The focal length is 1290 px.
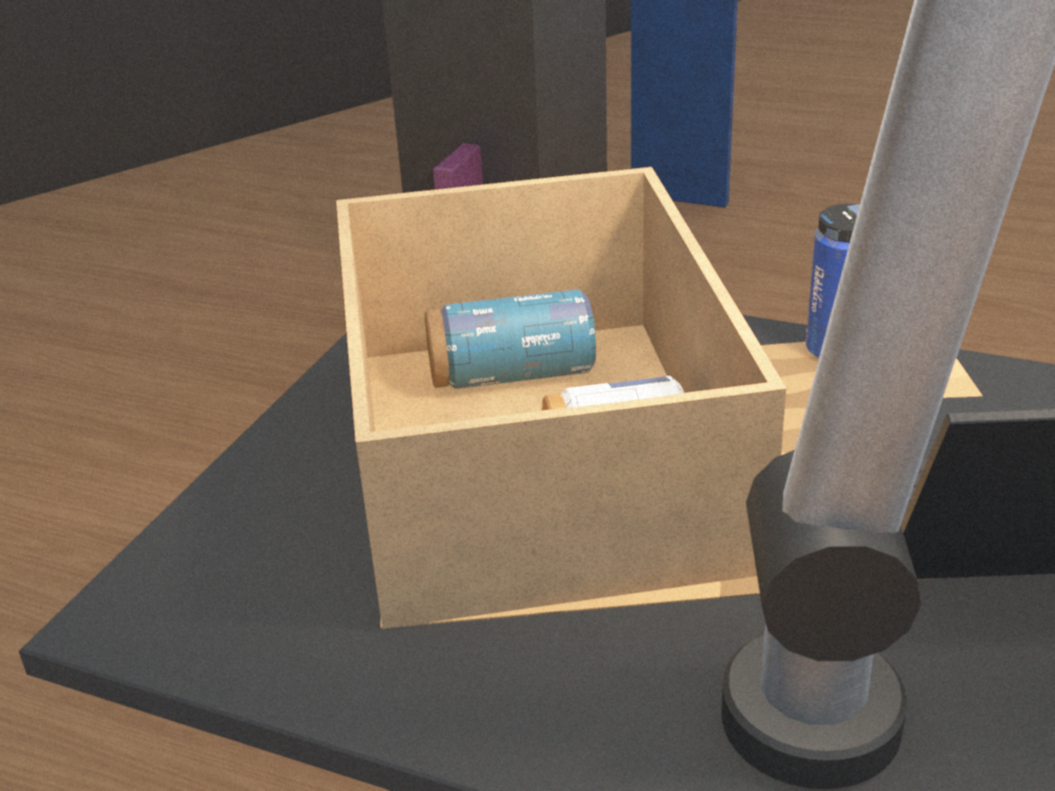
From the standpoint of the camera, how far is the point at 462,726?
881 millimetres

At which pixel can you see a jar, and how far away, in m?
(511,339), 1.185 m

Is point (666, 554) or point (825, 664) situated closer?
point (825, 664)

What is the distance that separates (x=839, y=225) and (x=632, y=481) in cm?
38.6

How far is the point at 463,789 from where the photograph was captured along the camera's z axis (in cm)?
83.8

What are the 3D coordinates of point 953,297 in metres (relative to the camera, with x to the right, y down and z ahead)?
(0.216, -0.050, 0.655)

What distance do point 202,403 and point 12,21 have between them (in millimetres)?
1410

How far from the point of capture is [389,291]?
49.25 inches

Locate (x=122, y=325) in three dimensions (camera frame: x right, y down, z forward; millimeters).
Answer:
(-936, -162, 2990)

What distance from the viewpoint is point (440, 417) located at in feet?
3.91

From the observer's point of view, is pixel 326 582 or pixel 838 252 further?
pixel 838 252

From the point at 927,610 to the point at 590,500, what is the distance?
0.27 meters

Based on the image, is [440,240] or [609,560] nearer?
[609,560]

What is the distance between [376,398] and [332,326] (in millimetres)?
1753

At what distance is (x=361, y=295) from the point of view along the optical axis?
1.25m

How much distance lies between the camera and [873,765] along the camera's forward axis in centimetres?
81.7

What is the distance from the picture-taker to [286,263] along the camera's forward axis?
3.22 m

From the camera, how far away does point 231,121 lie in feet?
12.79
